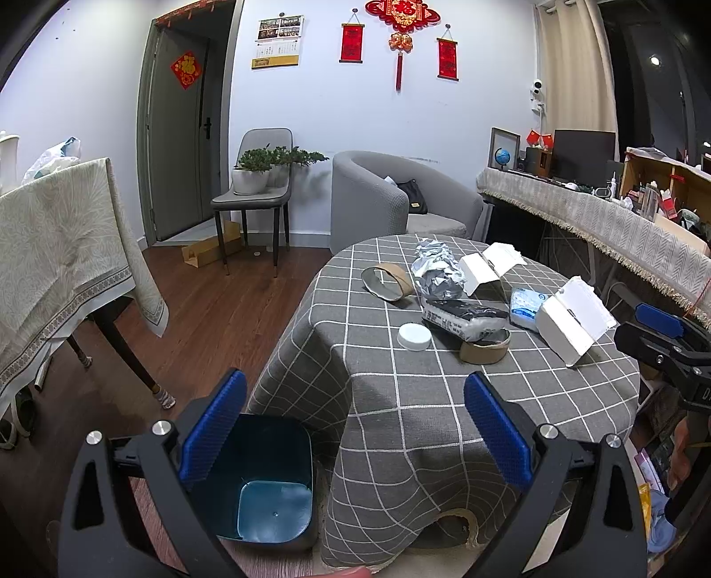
What's the depth to the white round lid located at (414, 337)?
[a] 0.237 m
[b] 0.432 m
Answer: a
For the blue plastic pack located at (525, 307) and the dark blue bin located at (262, 480), whose distance to the camera is larger?
[a] the dark blue bin
[b] the blue plastic pack
Answer: a
What's the range from the camera to the point at (286, 245)?
[a] 1.818 m
[b] 2.815 m
Answer: a
Is the point at (158, 209) set back farther from the camera than the point at (463, 295)?
[a] No
[b] Yes
Answer: b
Estimate the camera's range to the point at (469, 400).
[a] 0.059 m
[b] 0.103 m
Answer: b
Estimate how far from the lens the point at (358, 233) is.
[a] 1.950 m
[b] 1.189 m
[c] 0.725 m
[d] 3.197 m
Answer: b
Compared with the point at (502, 202), is the point at (195, 229) closer to the camera?
[a] Yes
[b] No
Answer: b
how far the point at (358, 233) from the blue plastic pack located at (525, 307)
[a] 0.213 m
[b] 0.972 m
[c] 0.100 m
[d] 0.455 m
Answer: b
